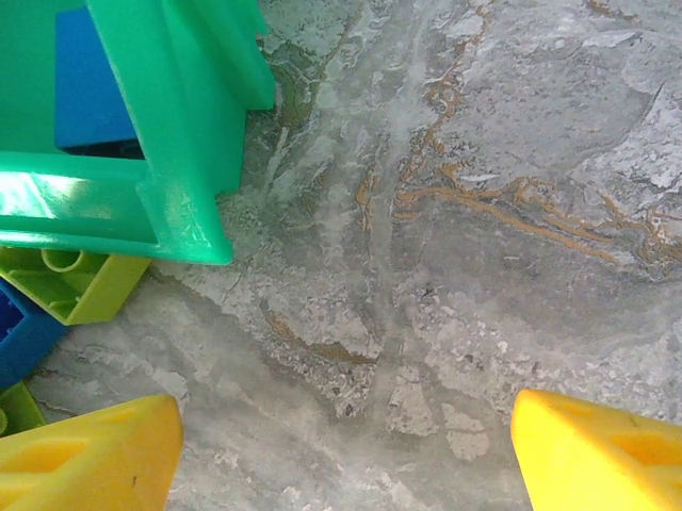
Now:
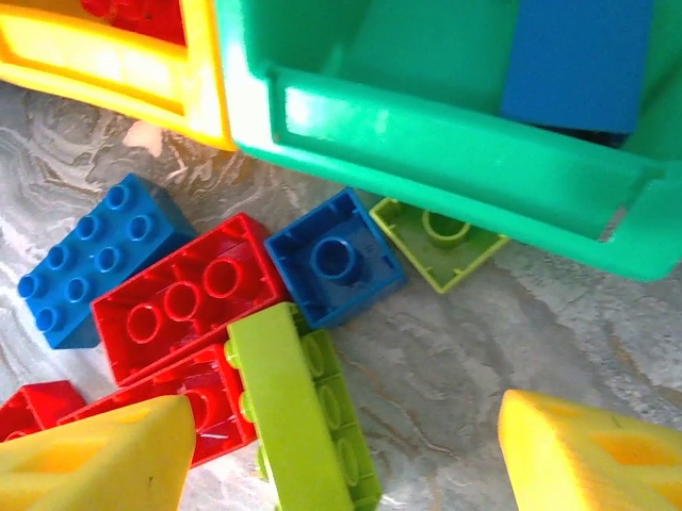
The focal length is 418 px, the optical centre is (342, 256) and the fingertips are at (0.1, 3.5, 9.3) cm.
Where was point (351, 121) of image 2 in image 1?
out of view
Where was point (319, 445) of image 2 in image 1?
out of view
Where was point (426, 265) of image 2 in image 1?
[49, 301]
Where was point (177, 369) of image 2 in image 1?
out of view
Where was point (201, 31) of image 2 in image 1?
out of view
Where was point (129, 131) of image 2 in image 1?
out of view
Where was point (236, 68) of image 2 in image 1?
out of view
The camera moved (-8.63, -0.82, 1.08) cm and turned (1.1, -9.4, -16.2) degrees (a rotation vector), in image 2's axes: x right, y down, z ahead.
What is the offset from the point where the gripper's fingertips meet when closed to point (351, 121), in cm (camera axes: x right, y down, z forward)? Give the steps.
Same point in image 1: out of view, so can't triangulate
Estimated depth ≈ 10.9 cm
Right of the camera = (x - centre x) · depth / focal length = (351 - 342) · 10.9 / 418 = 0.2 cm
Down from the camera = (y - centre y) · depth / focal length = (121 - 256) · 10.9 / 418 = -3.5 cm
From the fingertips = (right, down, depth) - fingertips = (0.2, -3.5, 10.9) - (0.1, 3.5, 9.3) = (0.1, -7.0, 1.6) cm
If I closed now, would that point be between the fingertips? no
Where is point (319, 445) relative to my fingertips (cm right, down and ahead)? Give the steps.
Same point in image 1: out of view, so can't triangulate
Estimated depth ≈ 10.7 cm
Right of the camera = (x - centre x) · depth / focal length = (319 - 342) · 10.7 / 418 = -0.6 cm
Down from the camera = (y - centre y) · depth / focal length = (445 - 256) · 10.7 / 418 = 4.8 cm
From the fingertips = (right, down, depth) - fingertips = (-0.6, 4.8, 10.7) - (0.1, 3.5, 9.3) = (-0.7, 1.3, 1.4) cm
If I closed now, would that point be between the fingertips? maybe
